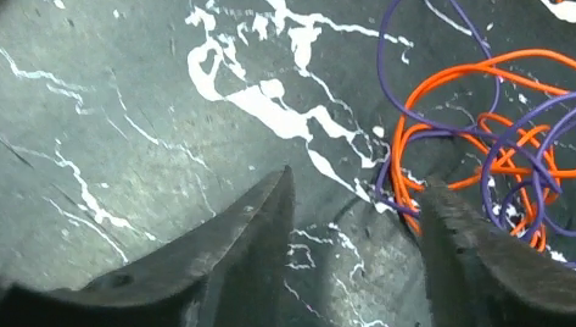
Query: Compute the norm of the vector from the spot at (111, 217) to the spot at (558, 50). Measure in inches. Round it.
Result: 8 inches
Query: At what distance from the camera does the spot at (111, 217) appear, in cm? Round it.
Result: 17 centimeters
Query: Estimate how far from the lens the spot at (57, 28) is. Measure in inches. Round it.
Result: 7 inches
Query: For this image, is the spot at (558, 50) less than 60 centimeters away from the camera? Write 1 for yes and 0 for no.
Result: 1
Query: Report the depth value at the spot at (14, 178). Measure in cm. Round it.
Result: 17 centimeters
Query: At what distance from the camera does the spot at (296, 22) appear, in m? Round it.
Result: 0.20 meters
